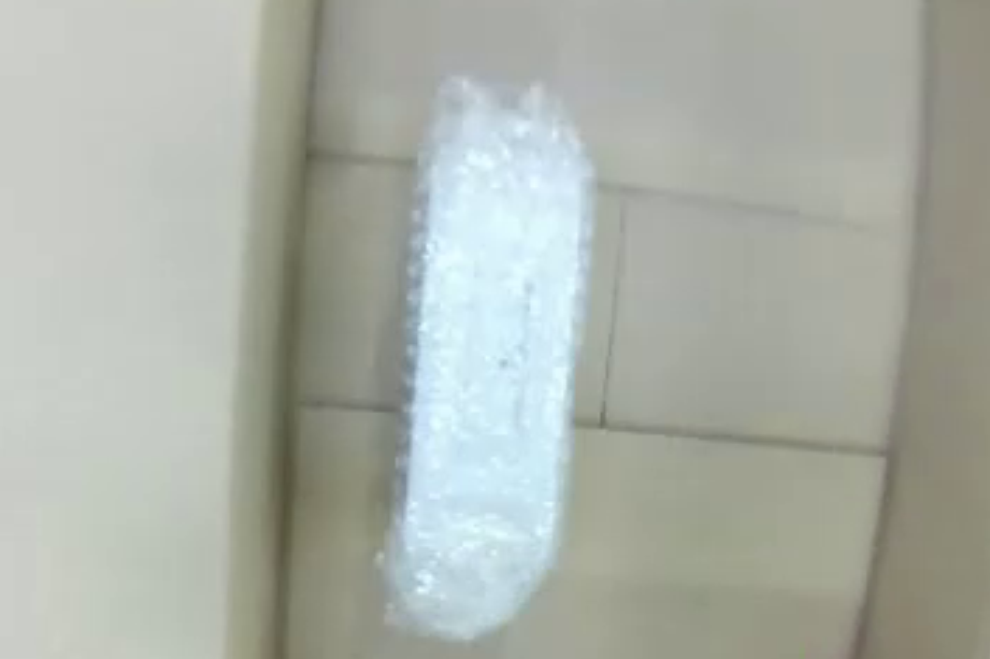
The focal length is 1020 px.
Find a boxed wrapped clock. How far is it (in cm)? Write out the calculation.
Position in the image: (483, 363)
Edge pixels: (408, 355), (572, 371)
Apparent size = √((572 − 408)² + (371 − 355)²) = 165 px
Real size ≈ 5.2 cm
Distance = focal length × real size / apparent size = 1020 × 5.2 / 165 = 32.1 cm
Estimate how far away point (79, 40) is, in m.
0.261
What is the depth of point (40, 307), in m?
0.276
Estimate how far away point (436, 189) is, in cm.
30.4
